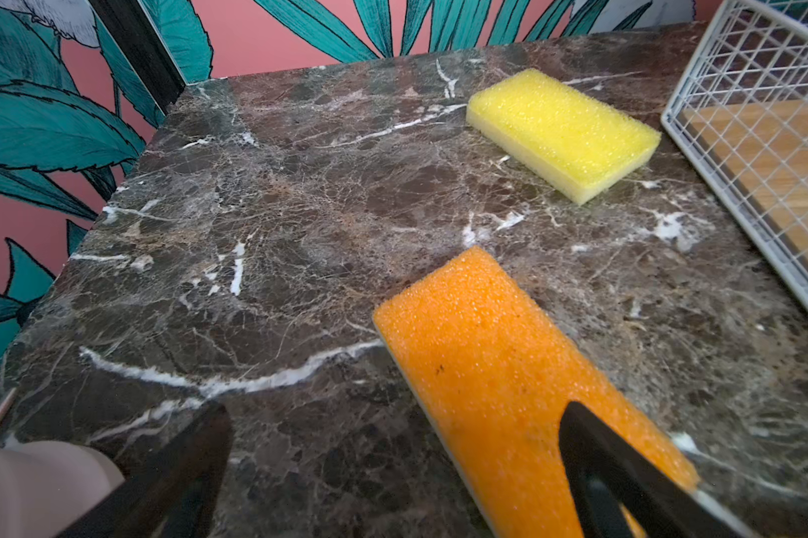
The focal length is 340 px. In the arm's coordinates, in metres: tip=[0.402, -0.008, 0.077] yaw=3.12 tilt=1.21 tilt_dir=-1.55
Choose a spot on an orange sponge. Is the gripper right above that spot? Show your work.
Orange sponge: pixel (493, 368)
Going straight down, the gripper lands at: (410, 464)
Offset right in the image ≈ 0.037 m
Offset up in the image ≈ 0.028 m
Image right, in the arm's axes = (cos(yaw), sin(yaw)) = (cos(3.12), sin(3.12)) = (-1.000, 0.022)
Image up, in the arm's axes = (-sin(yaw), cos(yaw)) = (-0.022, -1.000)
Move = offset right × image right + offset up × image up = 0.037 × (-1.000, 0.022) + 0.028 × (-0.022, -1.000) = (-0.038, -0.027) m
Target = tip + move = (0.402, -0.008) + (-0.038, -0.027) = (0.364, -0.035) m
Length of the move = √((-0.038)² + (-0.027)²) = 0.047 m
Lined up (within 0.02 m)? 0.047 ≥ 0.02, so no
